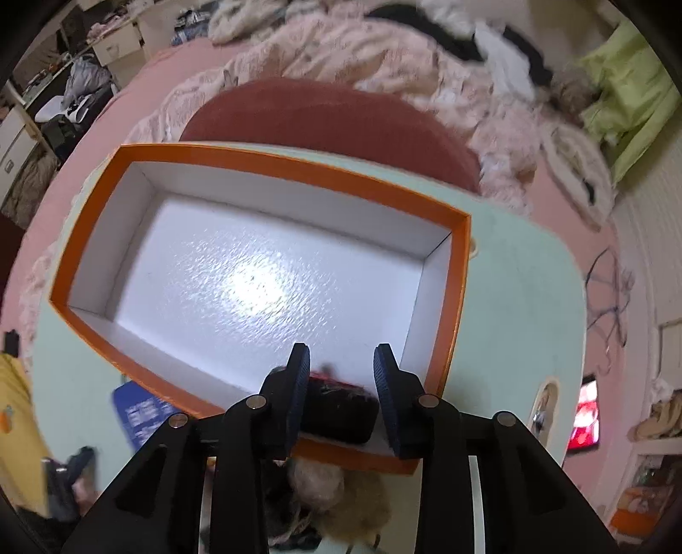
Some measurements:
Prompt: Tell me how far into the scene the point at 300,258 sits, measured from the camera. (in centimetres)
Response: The point at 300,258 sits about 16.9 centimetres away.

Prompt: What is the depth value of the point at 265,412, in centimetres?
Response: 6.8 centimetres from the camera.

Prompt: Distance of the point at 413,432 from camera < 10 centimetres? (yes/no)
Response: yes

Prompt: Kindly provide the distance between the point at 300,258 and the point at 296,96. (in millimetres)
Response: Somewhere around 174 millimetres.

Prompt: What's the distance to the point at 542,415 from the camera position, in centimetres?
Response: Maybe 15.8 centimetres.

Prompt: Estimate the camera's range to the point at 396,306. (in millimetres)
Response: Its depth is about 167 millimetres.

